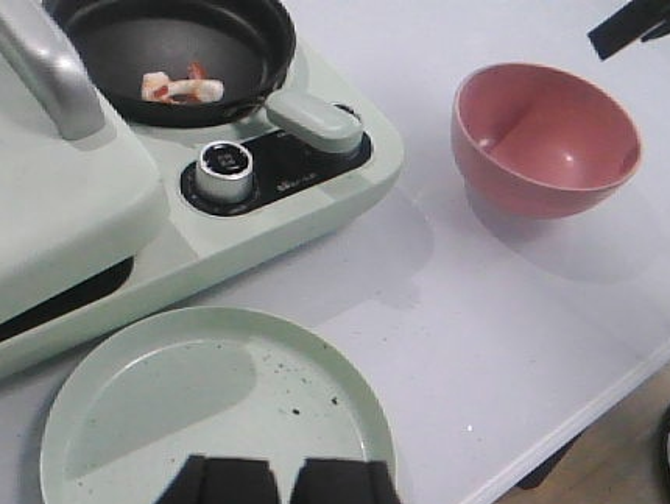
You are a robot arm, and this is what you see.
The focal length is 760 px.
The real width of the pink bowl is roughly 13.6 cm.
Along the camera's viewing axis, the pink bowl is 58.2 cm out.
